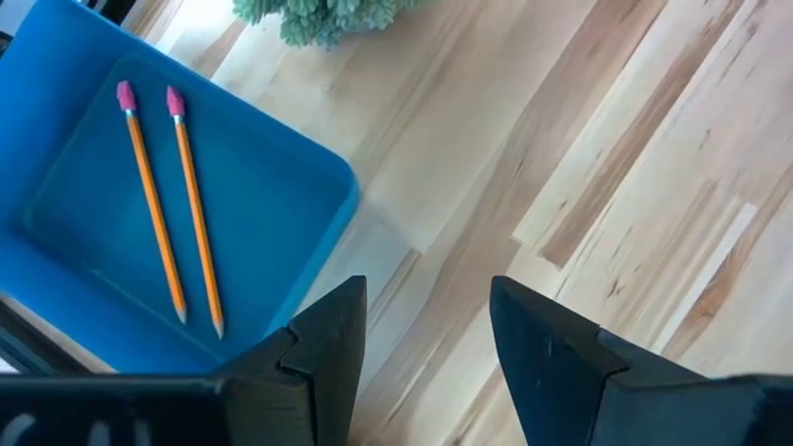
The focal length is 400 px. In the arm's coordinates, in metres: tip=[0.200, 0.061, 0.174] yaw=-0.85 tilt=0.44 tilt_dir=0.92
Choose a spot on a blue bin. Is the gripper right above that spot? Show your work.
Blue bin: at (74, 260)
Spot straight below the gripper: (438, 273)
Gap right in the image ~ -0.298 m
Gap up in the image ~ 0.010 m
Image right, in the arm's axes = (cos(yaw), sin(yaw)) = (cos(-0.85), sin(-0.85)) = (0.660, -0.751)
Image up, in the arm's axes = (-sin(yaw), cos(yaw)) = (0.751, 0.660)
Move = gap right * image right + gap up * image up = -0.298 * (0.660, -0.751) + 0.010 * (0.751, 0.660) = (-0.189, 0.230) m
Target = tip + move = (0.200, 0.061) + (-0.189, 0.230) = (0.011, 0.291) m
Distance to move = sqrt((-0.189)**2 + 0.230**2) = 0.298 m
Lined up (within 0.02 m)? 0.298 >= 0.02, so no
